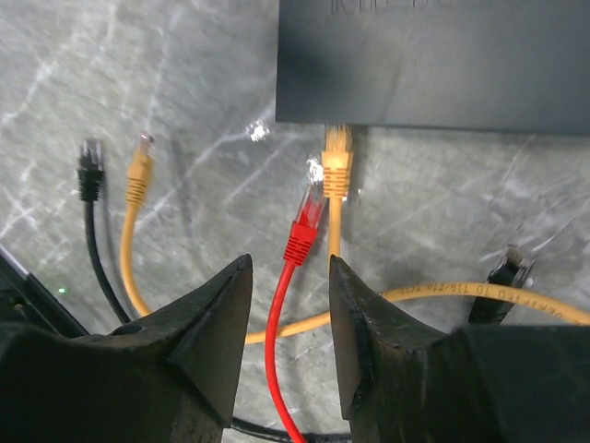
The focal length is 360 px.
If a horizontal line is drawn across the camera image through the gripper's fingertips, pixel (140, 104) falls above it.
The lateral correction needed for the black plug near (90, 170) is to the left.
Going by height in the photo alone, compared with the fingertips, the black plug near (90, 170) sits higher.
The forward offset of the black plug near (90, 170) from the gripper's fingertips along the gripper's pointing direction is 10.4cm.
